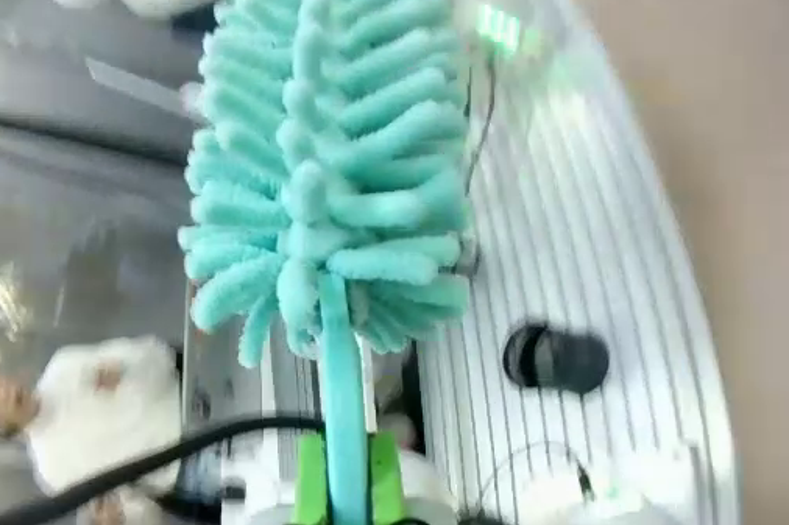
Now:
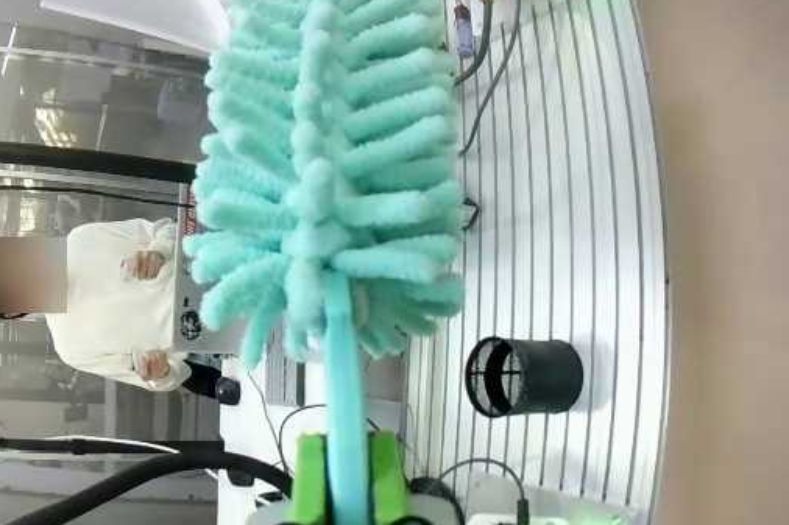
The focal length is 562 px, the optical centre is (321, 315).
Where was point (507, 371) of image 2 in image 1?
[539, 352]
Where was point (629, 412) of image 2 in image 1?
[657, 365]
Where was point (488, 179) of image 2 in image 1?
[485, 227]
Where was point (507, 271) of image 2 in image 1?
[516, 296]
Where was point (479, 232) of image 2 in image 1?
[484, 273]
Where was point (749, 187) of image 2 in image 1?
[705, 104]
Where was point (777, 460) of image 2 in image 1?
out of view
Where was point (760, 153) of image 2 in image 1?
[705, 81]
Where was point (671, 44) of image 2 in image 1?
[624, 40]
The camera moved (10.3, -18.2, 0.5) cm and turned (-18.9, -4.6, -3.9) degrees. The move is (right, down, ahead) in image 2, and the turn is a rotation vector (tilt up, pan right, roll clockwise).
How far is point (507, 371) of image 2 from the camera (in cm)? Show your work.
In image 1: (539, 352)
Lens distortion: too large to triangulate
Estimated depth ≈ 55.0 cm
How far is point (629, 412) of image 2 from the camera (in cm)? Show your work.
In image 1: (657, 365)
Lens distortion: too large to triangulate
Estimated depth ≈ 48.3 cm
